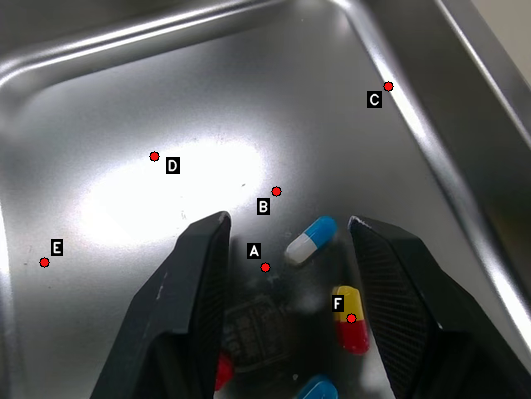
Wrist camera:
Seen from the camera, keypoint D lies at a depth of 12.3 centimetres.
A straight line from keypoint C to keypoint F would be 9.2 centimetres long.
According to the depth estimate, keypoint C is 13.2 centimetres from the camera.
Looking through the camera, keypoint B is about 12.0 centimetres away.
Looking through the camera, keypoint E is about 11.0 centimetres away.
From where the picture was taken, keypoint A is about 11.2 centimetres away.
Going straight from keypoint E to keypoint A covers 7.6 centimetres.
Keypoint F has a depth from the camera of 10.1 centimetres.
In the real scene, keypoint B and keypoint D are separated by 4.8 centimetres, point to point.
